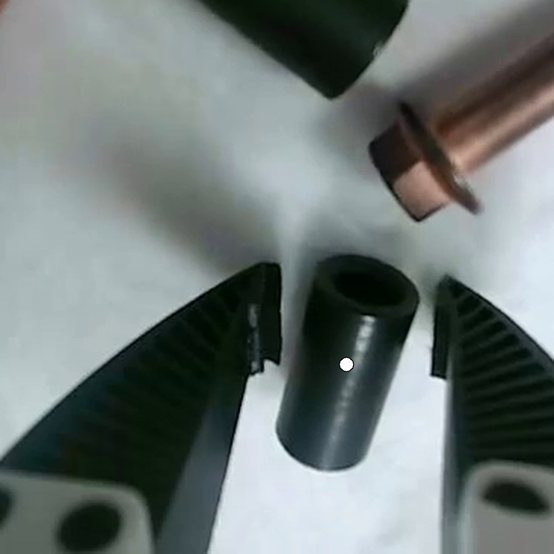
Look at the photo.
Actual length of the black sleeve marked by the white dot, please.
It comes to about 41 mm.
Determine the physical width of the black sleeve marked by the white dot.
That'd be about 18 mm.
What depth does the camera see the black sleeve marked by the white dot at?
Depth: 118 mm.
